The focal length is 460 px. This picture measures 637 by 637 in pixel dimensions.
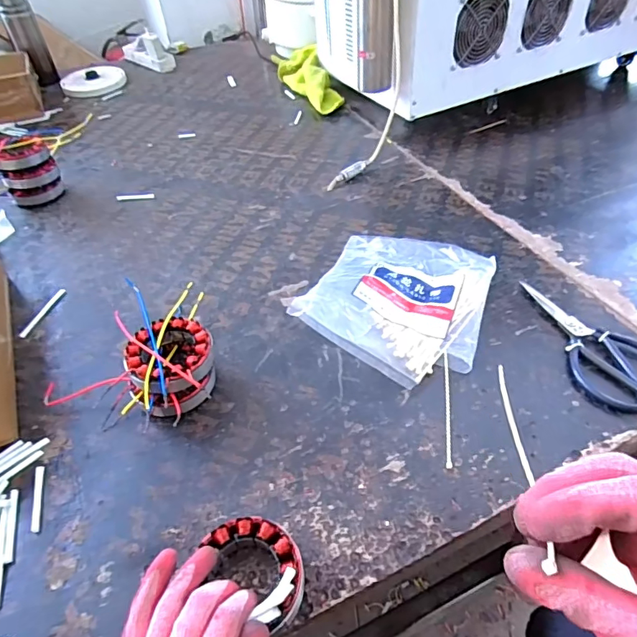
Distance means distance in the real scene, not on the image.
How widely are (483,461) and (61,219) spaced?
729 mm

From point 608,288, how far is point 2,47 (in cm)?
170.0

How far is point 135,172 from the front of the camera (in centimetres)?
86.5

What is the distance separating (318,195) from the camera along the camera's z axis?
30.87 inches

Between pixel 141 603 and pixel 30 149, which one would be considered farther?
pixel 30 149

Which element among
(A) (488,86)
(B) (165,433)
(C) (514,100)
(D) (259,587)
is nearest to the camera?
(D) (259,587)

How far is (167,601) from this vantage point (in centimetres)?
31.3

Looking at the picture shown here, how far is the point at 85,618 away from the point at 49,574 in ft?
0.167

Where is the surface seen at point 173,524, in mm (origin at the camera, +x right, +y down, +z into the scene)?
(-127, 181, 406)

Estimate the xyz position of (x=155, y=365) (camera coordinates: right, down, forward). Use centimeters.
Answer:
(-15.8, 4.6, 44.8)

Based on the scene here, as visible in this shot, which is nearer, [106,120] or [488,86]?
[488,86]

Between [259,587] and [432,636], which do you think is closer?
[259,587]

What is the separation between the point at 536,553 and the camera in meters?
0.198

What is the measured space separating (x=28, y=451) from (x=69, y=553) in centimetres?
11.9

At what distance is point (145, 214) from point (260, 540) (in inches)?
22.68

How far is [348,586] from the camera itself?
0.364m

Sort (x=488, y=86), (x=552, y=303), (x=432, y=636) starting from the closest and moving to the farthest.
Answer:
(x=552, y=303), (x=432, y=636), (x=488, y=86)

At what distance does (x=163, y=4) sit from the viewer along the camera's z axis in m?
1.325

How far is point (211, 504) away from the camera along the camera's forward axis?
0.417m

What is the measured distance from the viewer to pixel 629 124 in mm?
920

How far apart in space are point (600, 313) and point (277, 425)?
1.345 ft

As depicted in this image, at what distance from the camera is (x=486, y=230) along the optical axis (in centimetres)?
67.8

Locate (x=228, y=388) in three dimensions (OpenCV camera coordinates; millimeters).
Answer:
(-99, 77, 506)
